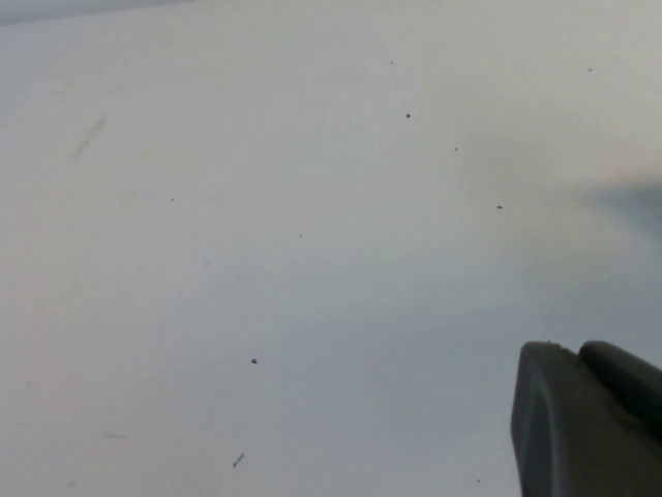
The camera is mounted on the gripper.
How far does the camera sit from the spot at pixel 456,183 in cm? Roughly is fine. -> It's roughly 34 cm from the lens.
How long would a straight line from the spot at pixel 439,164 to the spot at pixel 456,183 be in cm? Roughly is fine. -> Best guess: 2 cm.
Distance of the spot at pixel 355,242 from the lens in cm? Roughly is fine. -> Roughly 32 cm from the viewpoint.
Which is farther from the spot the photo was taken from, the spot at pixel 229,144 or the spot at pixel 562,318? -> It would be the spot at pixel 229,144.
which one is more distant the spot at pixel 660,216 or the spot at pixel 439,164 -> It's the spot at pixel 439,164.
